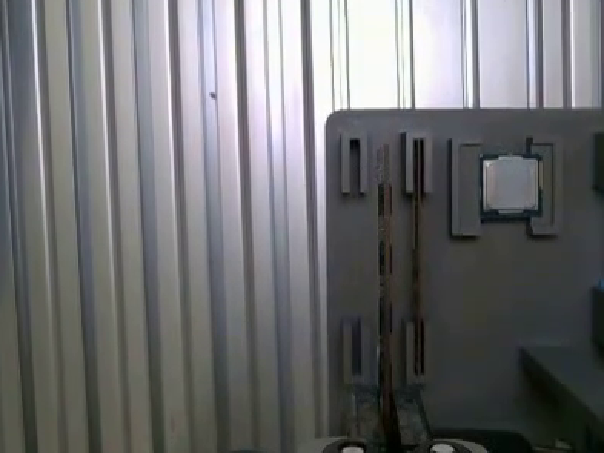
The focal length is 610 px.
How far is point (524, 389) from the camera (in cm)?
36.8
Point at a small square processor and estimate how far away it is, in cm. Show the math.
Location: (512, 186)
Edges: (511, 154), (511, 215)
Size in the image = 215 - 154 = 61 px
True size ~ 3.5 cm
Distance from the camera = focal length * true size / size in the image = 610 * 3.5 / 61 = 35.0 cm
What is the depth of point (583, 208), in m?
0.362
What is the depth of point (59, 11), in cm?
35.9
